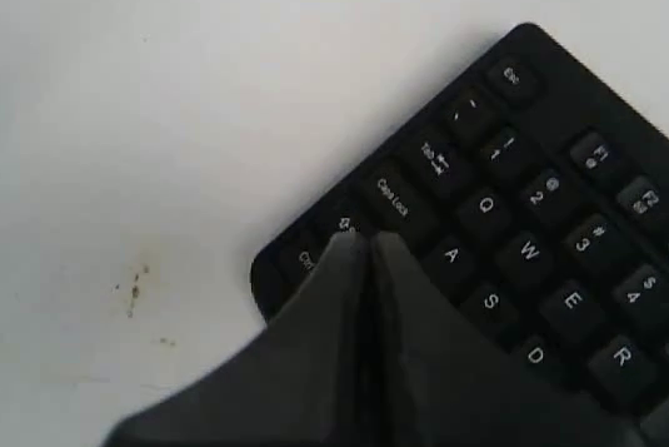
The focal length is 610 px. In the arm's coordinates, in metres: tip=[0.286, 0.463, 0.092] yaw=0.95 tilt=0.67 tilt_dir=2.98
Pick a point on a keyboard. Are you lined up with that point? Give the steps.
Keyboard: pixel (569, 231)
Where the gripper would land if lowered straight down: (454, 301)
Error right in the picture: about 0.039 m
Error up in the picture: about 0.023 m
Picture right, in the arm's axes = (cos(yaw), sin(yaw)) = (cos(0.95), sin(0.95)) = (0.582, 0.813)
Picture up, in the arm's axes = (-sin(yaw), cos(yaw)) = (-0.813, 0.582)
Move = error right * picture right + error up * picture up = 0.039 * (0.582, 0.813) + 0.023 * (-0.813, 0.582) = (0.004, 0.045) m
Target = tip + move = (0.286, 0.463) + (0.004, 0.045) = (0.290, 0.508) m
Distance to move = sqrt(0.004^2 + 0.045^2) = 0.045 m
Lined up (within 0.02 m)? 0.045 >= 0.02, so no
